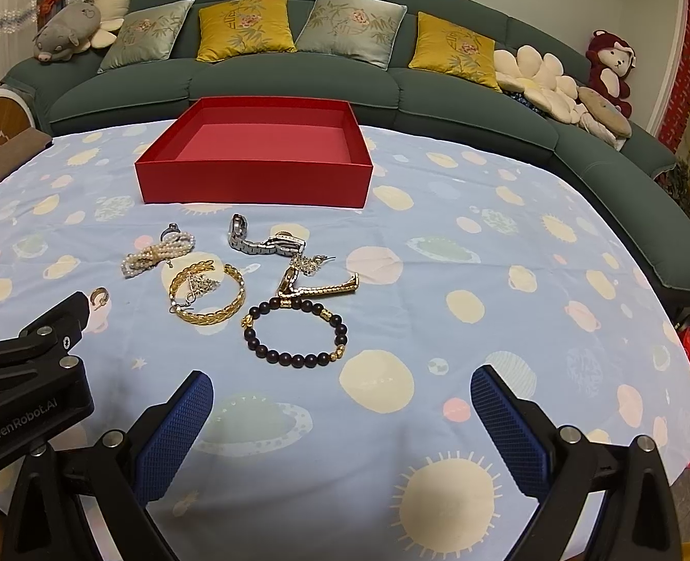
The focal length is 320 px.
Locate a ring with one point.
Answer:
(170,229)

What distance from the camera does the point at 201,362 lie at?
18.2cm

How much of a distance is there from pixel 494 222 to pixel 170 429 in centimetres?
37.2

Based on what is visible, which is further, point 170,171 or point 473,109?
point 473,109

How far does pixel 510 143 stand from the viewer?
38.35 inches

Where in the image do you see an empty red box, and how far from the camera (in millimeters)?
[252, 178], 278 millimeters

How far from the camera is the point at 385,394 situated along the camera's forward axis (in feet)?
0.61

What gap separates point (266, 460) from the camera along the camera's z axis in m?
0.15

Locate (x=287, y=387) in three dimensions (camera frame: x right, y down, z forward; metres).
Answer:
(-0.034, 0.064, 0.181)

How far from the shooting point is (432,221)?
32.3 cm

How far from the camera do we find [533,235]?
341 mm

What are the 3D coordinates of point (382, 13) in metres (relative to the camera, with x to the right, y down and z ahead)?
(0.173, -1.163, 1.003)

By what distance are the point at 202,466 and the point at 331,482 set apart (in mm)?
71

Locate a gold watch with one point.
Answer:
(318,288)

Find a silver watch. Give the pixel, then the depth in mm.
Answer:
(262, 245), 252 mm

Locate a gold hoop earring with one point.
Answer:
(100,298)

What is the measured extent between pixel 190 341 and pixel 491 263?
274 millimetres

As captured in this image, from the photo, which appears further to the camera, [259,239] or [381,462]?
[259,239]

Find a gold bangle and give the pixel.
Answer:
[208,298]

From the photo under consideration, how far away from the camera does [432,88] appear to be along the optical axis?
36.46 inches

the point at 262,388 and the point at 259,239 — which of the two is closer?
the point at 262,388

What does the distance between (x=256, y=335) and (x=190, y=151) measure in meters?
0.31

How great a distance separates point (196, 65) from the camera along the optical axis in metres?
0.88
